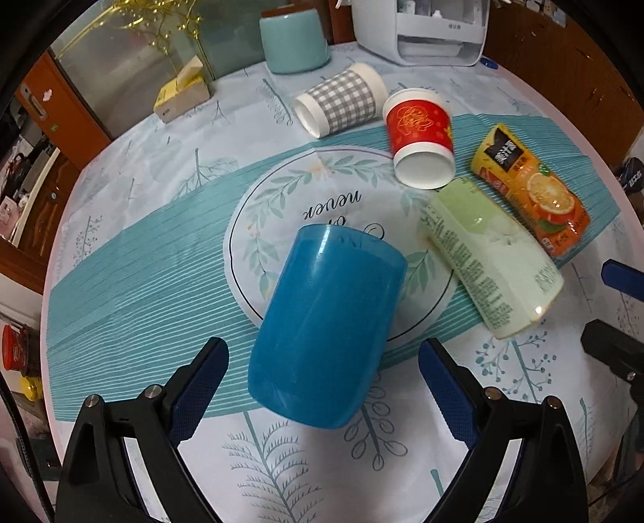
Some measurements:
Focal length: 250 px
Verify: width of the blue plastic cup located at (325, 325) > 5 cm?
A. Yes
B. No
A

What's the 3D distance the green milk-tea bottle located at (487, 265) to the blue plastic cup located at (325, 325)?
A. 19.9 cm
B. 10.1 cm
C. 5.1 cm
B

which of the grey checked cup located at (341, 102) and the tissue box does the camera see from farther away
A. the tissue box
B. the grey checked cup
A

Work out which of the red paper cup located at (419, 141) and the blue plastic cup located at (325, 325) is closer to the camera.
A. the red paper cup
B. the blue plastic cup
B

